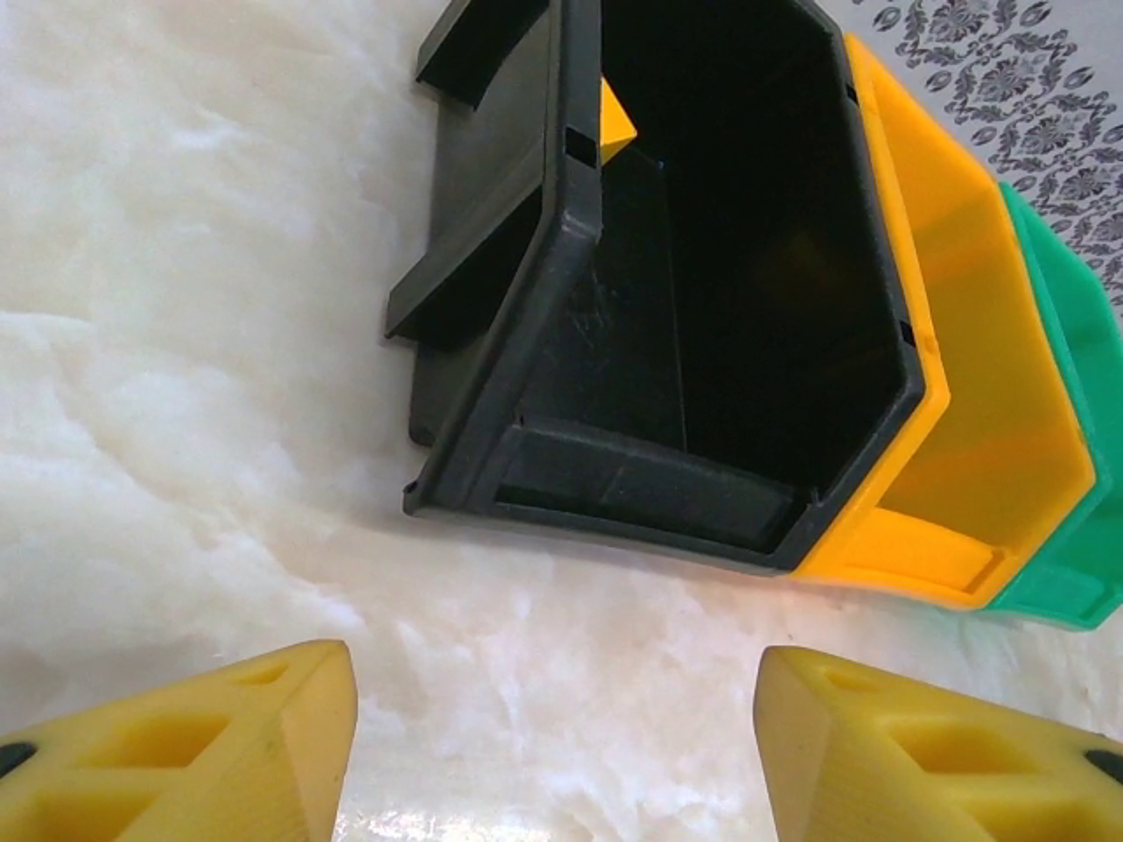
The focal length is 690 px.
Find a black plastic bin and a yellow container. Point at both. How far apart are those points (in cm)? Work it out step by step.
Black plastic bin: at (664, 337), depth ≈ 24.7 cm
Yellow container: at (972, 495), depth ≈ 26.9 cm
Difference across the image ≈ 13.9 cm
Depth difference = 26.9 − 24.7 = 2.2 cm
Straight-line distance = √(difference across the image² + depth difference²) = √(13.9² + 2.2²) = 14.1 cm
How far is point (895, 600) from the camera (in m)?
0.29
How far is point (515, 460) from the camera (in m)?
0.14
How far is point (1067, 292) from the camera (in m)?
0.35
